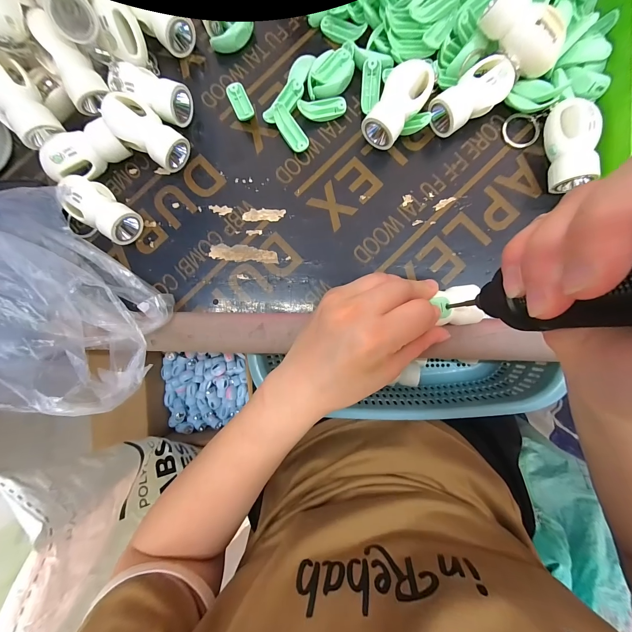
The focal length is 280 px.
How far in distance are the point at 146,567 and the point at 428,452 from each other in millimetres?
257

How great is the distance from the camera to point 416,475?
267 mm

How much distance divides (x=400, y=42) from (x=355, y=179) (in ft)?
0.369

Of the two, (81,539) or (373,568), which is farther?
(81,539)

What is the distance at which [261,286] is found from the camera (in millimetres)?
240

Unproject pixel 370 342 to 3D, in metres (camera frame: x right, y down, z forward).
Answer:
(0.030, 0.015, 0.153)

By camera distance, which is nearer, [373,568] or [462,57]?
[373,568]

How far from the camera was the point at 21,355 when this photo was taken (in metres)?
0.167

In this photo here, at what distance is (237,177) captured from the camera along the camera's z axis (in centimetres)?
24.7

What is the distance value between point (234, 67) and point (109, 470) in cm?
58.1

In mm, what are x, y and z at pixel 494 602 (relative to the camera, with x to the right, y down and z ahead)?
(105, 169, 165)

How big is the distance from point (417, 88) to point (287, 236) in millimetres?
151

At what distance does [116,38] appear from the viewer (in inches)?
8.90

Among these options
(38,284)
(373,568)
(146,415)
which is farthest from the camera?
(146,415)

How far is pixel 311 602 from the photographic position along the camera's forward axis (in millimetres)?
174

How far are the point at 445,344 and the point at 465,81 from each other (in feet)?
0.676

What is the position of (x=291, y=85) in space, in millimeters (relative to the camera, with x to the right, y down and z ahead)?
(-21, -193, 234)

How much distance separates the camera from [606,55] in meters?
0.211

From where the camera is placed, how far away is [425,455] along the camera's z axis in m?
0.275

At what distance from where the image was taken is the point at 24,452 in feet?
2.331

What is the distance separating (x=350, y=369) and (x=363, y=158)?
18.8cm

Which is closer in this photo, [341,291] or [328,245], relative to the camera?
[341,291]

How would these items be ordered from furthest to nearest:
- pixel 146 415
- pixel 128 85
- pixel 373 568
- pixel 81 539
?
pixel 146 415, pixel 81 539, pixel 128 85, pixel 373 568
